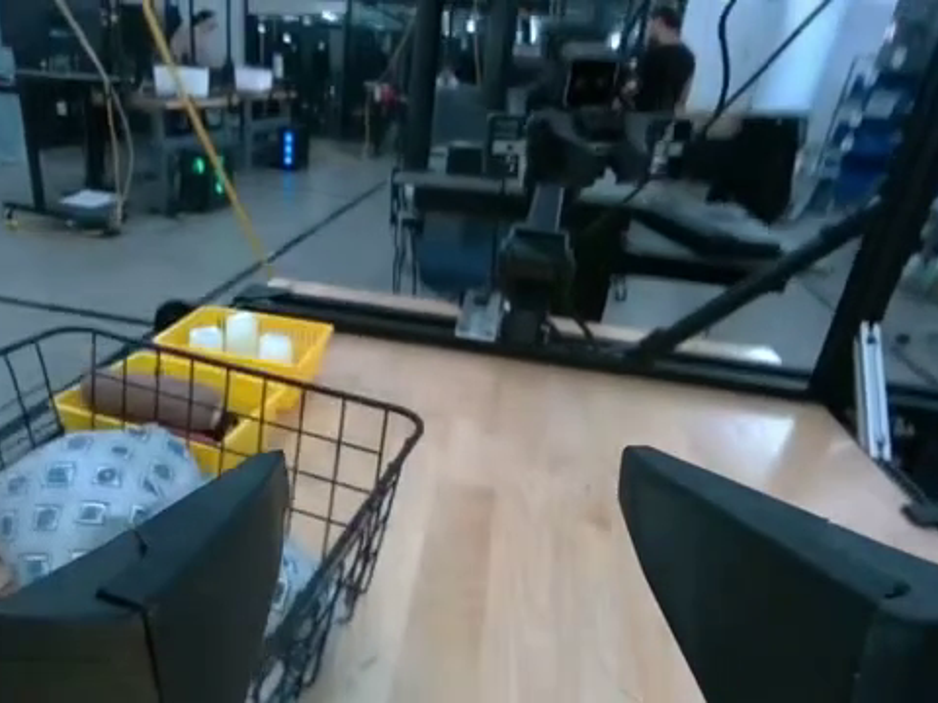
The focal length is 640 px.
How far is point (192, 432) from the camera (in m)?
0.511
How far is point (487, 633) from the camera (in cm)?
40.7
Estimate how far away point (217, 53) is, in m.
5.582
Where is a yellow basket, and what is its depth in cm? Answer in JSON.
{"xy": [73, 411], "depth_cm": 49.4}
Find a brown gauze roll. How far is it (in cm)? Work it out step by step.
Pixel: (165, 401)
Edges: (82, 387), (222, 411)
Size in the image = sqrt((222 - 82)^2 + (411 - 387)^2) = 142 px
True size ≈ 11.1 cm
Distance = focal length * true size / size in the image = 640 * 11.1 / 142 = 50.0 cm
